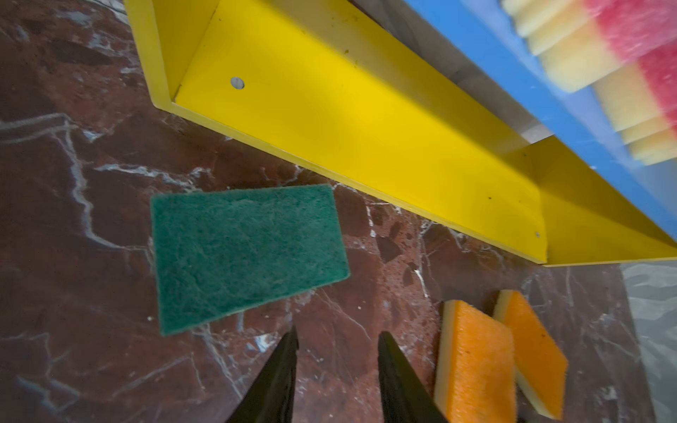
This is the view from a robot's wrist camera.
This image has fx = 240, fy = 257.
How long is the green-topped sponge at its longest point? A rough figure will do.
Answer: approximately 5 inches
